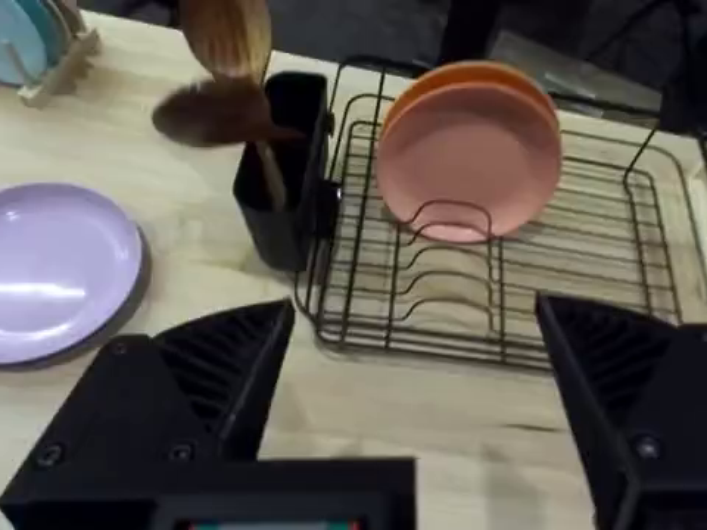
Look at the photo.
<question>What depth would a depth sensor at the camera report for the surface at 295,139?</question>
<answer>roughly 47.6 cm</answer>
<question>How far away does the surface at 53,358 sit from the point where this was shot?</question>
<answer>roughly 47.7 cm</answer>
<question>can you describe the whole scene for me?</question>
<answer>a black gripper is open over a light wooden table with a black wire dish rack on it, and a pink plate and an orange plate are standing in the rack. a black holder with wooden utensils is attached to the rack's left side, and a light purple plate lies flat on the table further left. in the top left corner there's part of a small wooden rack with some plates in it.</answer>
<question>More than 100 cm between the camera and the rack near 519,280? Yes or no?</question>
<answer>no</answer>
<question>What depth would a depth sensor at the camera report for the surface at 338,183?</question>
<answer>roughly 54.7 cm</answer>
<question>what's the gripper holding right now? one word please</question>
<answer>nothing</answer>
